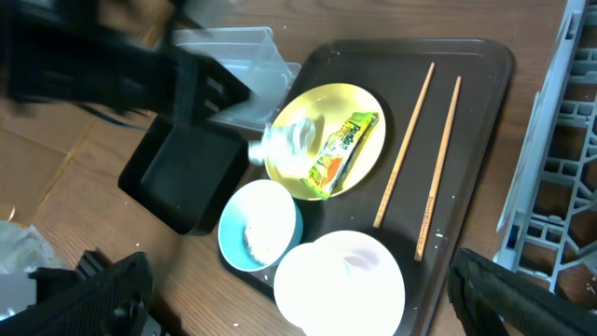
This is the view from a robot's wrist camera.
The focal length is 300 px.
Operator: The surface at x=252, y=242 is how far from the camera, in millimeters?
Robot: 428 mm
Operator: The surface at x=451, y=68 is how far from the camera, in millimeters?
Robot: 393 mm
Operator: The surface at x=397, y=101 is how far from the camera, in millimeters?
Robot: 413 mm
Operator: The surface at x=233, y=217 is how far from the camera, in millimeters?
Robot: 428 mm
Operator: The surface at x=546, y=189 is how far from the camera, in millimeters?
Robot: 293 mm
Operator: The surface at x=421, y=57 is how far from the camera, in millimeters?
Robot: 423 mm
